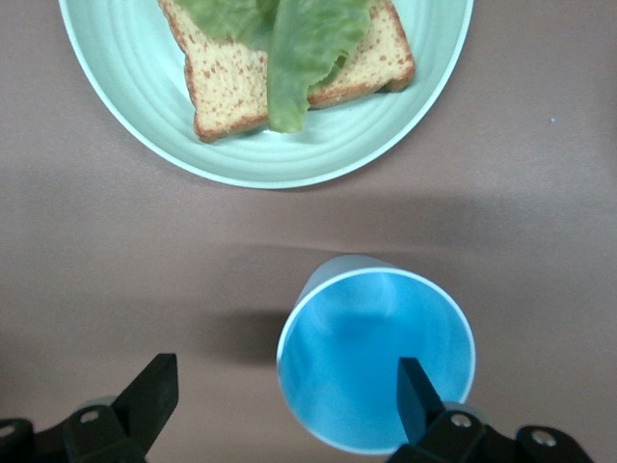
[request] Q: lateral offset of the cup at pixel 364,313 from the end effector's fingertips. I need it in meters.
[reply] For the cup at pixel 364,313: 0.042 m right.
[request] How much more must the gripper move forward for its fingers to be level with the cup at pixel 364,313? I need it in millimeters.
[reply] About 62 mm along the axis.
